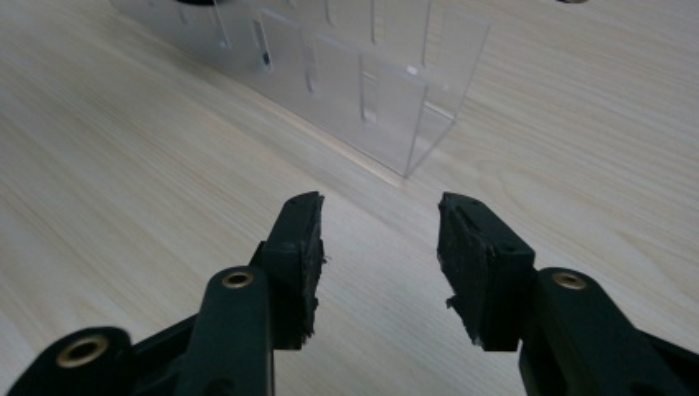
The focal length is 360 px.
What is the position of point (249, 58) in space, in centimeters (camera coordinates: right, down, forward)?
(-6.3, -8.9, 22.8)

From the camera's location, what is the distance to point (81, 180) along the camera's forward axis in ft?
0.671

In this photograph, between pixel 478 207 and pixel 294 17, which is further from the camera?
pixel 294 17

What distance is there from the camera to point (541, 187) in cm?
21.1

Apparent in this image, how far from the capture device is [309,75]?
0.660ft

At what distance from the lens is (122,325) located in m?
0.161

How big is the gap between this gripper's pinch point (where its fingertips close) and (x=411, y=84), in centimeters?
7.5

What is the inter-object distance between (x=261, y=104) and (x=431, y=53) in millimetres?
116

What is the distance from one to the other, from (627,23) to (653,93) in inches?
3.87

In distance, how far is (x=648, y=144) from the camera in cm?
23.4

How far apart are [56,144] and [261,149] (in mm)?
126

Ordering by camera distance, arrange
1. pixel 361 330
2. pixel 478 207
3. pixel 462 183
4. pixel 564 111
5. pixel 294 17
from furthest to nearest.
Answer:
pixel 294 17 > pixel 564 111 > pixel 462 183 > pixel 361 330 > pixel 478 207

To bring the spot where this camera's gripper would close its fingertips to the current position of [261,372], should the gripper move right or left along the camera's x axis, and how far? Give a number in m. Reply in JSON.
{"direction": "left", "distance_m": 0.021}

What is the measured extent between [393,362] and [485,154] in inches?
5.41

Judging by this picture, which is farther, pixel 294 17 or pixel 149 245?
pixel 294 17

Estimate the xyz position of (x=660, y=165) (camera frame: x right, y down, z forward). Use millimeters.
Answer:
(196, -20, 224)

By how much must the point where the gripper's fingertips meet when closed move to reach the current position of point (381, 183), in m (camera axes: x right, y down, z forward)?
(0.010, -0.014, 0.097)

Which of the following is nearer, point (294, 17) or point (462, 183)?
point (462, 183)

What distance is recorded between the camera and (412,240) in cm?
19.0

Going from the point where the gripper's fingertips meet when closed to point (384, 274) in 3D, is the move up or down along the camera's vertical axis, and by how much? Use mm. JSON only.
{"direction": "down", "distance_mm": 32}

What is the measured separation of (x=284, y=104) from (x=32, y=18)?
0.240 metres

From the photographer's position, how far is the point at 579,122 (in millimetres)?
243

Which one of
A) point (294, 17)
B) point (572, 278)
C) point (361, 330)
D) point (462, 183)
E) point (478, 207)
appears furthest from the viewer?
point (294, 17)

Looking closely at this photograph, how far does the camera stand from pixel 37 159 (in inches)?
8.36

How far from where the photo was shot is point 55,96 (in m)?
0.244

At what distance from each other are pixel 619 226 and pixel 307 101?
19.2 cm

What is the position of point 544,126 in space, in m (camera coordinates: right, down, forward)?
(0.132, -0.048, 0.240)
